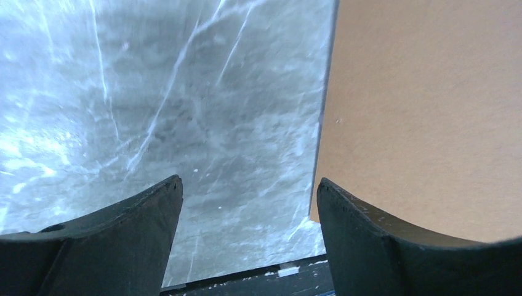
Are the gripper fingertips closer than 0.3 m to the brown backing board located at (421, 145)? Yes.
